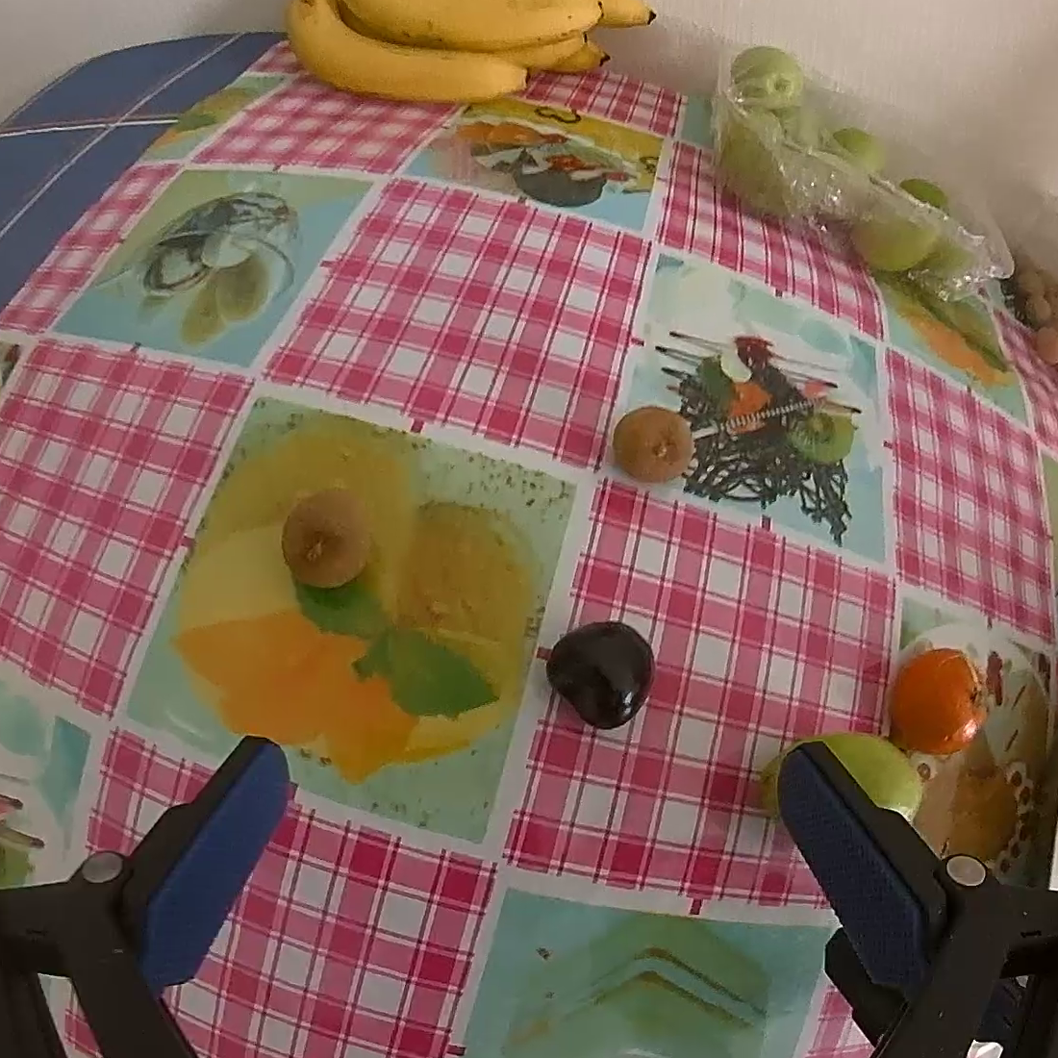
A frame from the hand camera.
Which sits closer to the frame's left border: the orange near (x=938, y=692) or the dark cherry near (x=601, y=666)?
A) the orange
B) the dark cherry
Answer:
B)
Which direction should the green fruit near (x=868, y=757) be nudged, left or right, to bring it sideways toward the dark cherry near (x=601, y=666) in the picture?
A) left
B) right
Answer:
A)
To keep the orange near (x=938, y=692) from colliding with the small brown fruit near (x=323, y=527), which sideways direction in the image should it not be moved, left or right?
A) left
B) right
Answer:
A)
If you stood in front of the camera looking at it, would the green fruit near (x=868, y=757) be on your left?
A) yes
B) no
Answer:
A)
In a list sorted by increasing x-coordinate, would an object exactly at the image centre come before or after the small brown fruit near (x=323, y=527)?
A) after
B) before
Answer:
A)
